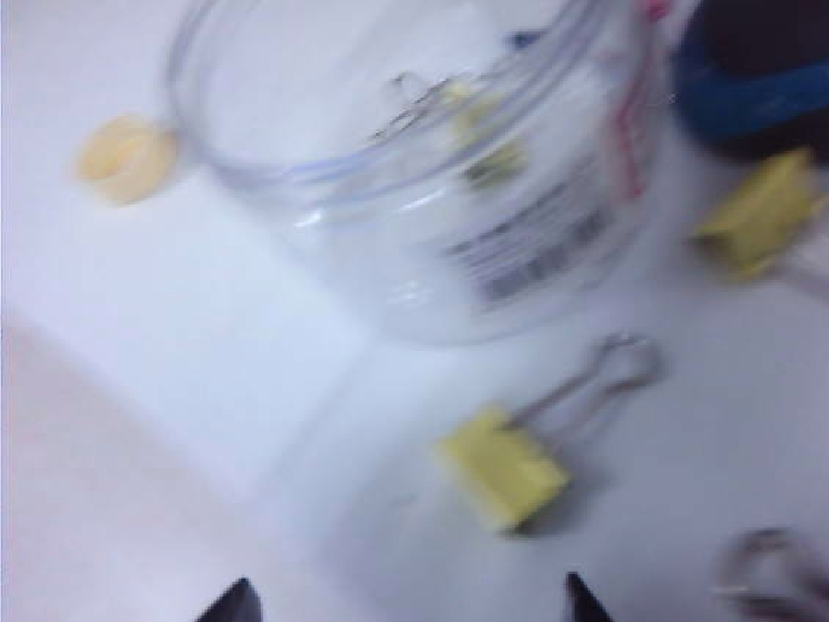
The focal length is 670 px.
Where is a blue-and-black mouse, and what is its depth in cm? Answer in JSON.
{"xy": [822, 79], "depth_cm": 13.3}
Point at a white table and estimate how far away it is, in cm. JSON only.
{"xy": [176, 355], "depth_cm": 20.5}
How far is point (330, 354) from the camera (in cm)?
18.5
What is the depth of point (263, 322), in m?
0.20
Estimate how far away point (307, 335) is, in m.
0.19
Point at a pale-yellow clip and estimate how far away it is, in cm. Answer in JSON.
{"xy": [484, 138], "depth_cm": 12.0}
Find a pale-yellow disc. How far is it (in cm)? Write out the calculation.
Pixel: (123, 160)
Opposite edges: (98, 193), (159, 125)
Span in pixels = √((159 − 98)² + (193 − 125)²) = 91 px
Physical span ≈ 3.4 cm
Distance from the camera = focal length × physical span / span in pixels = 670 × 3.4 / 91 = 25.0 cm
